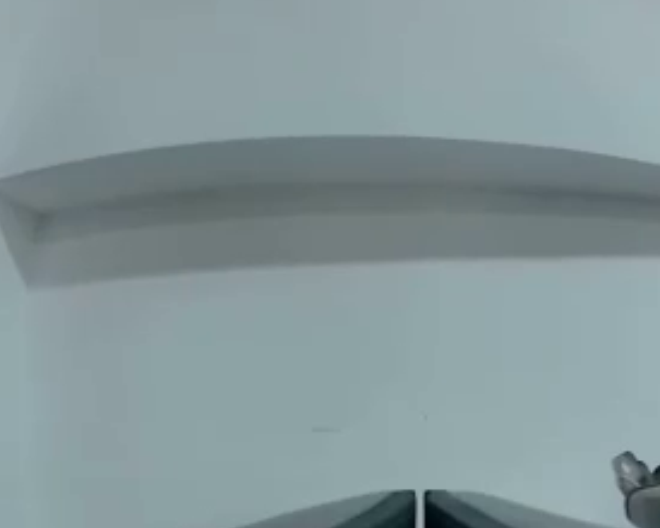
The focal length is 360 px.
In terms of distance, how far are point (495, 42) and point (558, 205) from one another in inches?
14.61

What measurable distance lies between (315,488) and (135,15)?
96.2cm

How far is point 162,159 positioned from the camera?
1.922ft

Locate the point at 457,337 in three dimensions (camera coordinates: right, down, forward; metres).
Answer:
(0.226, 0.131, 0.610)

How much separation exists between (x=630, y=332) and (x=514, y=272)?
308 millimetres

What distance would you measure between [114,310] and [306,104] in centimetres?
49.3

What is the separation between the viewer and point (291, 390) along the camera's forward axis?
59.2 centimetres

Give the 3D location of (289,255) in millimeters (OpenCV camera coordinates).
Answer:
(-74, -16, 668)

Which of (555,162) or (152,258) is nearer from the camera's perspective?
(555,162)

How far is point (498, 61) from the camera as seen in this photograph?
0.602 meters

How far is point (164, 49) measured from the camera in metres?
0.623

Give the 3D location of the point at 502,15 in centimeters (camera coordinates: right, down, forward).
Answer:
(34.3, -55.2, 65.3)

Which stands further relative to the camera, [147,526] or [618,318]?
[618,318]

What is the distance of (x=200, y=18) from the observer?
648mm

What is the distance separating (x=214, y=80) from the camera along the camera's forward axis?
23.30 inches

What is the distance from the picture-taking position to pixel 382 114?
0.561 metres

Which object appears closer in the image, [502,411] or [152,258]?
[502,411]

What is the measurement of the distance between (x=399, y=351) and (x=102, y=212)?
64.2cm

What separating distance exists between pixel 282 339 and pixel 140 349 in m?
0.256

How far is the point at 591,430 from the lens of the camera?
53.9 cm

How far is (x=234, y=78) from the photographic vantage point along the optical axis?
59.1 cm
